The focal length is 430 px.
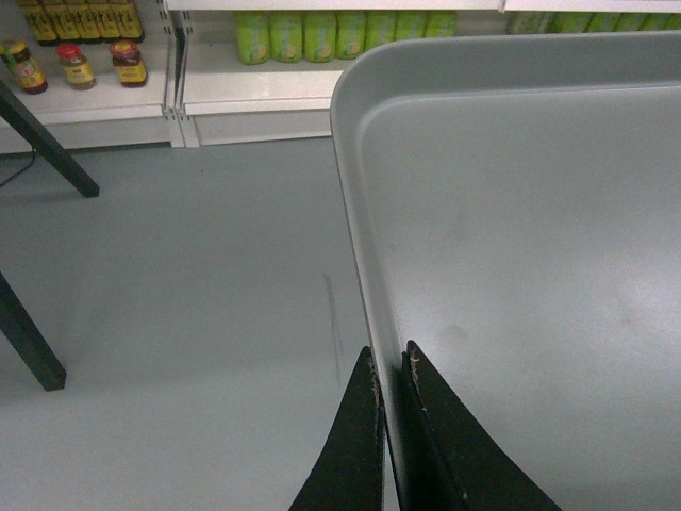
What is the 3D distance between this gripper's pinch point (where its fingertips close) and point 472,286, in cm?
3.2

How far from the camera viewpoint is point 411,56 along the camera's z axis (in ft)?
0.433

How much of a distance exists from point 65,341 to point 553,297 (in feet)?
3.675

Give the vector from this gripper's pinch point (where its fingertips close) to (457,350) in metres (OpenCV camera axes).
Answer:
(0.018, -0.002, 0.003)

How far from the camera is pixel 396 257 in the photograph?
11.3cm

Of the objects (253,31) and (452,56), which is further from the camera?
(253,31)

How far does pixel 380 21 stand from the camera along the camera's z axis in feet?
4.276

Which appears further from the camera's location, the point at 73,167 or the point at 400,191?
the point at 73,167

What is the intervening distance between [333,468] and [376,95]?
0.361 ft

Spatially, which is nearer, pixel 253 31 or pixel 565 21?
pixel 253 31

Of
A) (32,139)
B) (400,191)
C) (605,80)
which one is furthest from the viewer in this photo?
(32,139)

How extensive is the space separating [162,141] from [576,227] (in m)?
1.396

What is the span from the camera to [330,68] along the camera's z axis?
4.408 ft

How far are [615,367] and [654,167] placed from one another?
0.233 feet

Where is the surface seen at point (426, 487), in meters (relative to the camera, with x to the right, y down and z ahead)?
(0.014, 0.041, 0.078)

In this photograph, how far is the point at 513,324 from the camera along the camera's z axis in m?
0.108

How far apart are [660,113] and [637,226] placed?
5.7 centimetres

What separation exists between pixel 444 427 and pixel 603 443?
2.25 inches

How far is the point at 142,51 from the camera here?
133.3 centimetres

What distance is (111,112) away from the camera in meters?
1.171

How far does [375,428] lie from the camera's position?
0.071m

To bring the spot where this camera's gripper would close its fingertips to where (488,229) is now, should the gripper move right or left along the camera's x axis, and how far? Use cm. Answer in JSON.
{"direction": "right", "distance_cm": 3.1}

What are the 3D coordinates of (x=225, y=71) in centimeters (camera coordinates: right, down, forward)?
(-37.2, -58.5, 130.0)

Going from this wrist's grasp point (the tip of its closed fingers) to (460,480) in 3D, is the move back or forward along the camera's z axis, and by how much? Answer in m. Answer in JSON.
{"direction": "back", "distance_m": 0.038}

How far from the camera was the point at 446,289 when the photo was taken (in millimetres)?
111

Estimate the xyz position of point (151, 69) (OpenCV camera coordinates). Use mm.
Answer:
(-586, -584, 1281)

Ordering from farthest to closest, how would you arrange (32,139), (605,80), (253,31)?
(253,31) → (32,139) → (605,80)
